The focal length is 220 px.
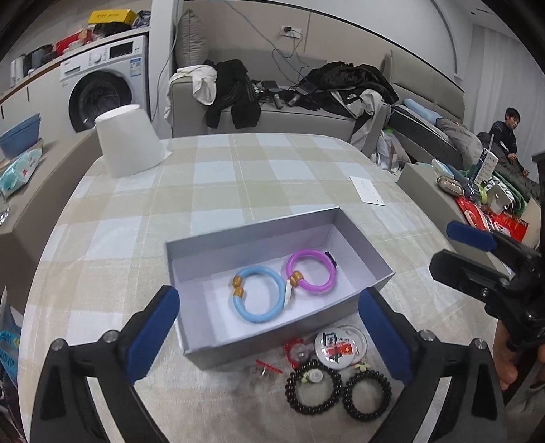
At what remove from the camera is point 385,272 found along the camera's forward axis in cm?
18.1

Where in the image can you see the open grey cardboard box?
(210,252)

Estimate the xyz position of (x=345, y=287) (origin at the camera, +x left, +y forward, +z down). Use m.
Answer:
(-0.079, 0.222, 0.071)

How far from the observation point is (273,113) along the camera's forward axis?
1.070 m

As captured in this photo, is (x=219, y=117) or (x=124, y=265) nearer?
(x=124, y=265)

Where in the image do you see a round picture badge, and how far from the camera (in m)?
[340, 346], 0.168 m

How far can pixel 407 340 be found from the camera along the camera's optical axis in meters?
0.062

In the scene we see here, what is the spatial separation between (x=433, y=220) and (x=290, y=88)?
1195 mm

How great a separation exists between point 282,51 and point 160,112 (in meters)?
1.048

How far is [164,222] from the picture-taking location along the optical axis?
268 mm

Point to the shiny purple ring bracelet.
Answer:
[310,274]

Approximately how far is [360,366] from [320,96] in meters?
1.426

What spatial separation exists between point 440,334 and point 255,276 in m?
0.241

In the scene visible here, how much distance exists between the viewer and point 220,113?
99.9cm

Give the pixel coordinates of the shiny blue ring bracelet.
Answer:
(258, 299)

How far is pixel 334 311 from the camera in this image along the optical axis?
0.521 ft

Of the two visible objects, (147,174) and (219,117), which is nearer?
(147,174)

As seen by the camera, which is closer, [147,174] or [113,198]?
[113,198]

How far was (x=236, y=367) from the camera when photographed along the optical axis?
0.155 m

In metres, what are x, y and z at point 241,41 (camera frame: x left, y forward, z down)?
(0.222, 1.229, -1.342)

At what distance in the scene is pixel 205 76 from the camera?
868 mm
